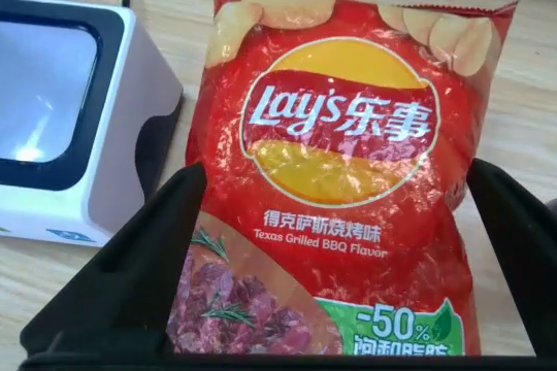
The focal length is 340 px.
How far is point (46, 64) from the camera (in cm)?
16.2
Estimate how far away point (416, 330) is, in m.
0.131
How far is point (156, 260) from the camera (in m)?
0.083
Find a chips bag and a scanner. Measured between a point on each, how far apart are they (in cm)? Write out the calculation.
Chips bag: at (336, 196), depth ≈ 13.7 cm
Scanner: at (58, 124), depth ≈ 15.5 cm
Offset across the image ≈ 13.1 cm
Depth offset = 15.5 − 13.7 = 1.8 cm
Total distance = √(offset across the image² + depth offset²) = √(13.1² + 1.8²) = 13.2 cm
